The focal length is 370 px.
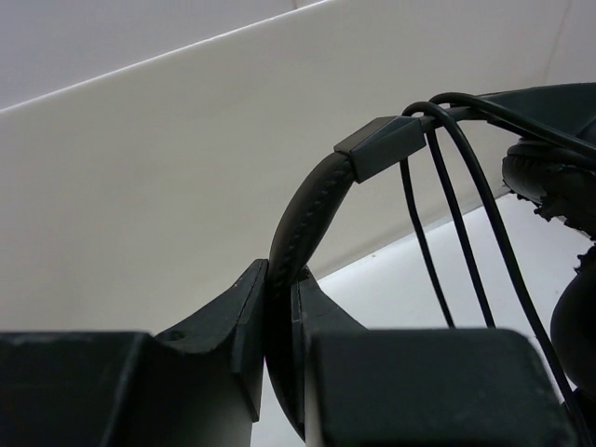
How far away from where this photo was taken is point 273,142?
0.584 meters

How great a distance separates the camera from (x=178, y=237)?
2.008 feet

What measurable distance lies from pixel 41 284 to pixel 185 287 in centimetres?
22.8

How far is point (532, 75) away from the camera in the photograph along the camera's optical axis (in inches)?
30.29

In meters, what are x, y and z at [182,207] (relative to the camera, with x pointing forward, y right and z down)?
(0.580, -0.188, -0.034)

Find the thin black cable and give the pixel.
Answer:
(456, 217)

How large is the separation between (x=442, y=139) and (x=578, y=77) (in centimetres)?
29.0

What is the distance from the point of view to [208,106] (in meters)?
0.504

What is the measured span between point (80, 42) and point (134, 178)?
0.177 metres

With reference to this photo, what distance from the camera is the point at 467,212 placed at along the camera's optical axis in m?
0.922

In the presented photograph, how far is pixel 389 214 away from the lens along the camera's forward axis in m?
0.838

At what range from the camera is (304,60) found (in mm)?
528

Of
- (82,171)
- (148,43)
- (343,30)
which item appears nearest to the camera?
(148,43)

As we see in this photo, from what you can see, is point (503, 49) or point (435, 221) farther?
point (435, 221)

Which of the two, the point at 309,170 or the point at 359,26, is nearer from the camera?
the point at 359,26

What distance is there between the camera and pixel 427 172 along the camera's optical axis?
2.656 feet

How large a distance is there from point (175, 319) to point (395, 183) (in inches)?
21.12

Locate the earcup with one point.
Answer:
(549, 178)

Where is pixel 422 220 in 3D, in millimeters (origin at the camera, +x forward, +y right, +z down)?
(903, 303, -21)
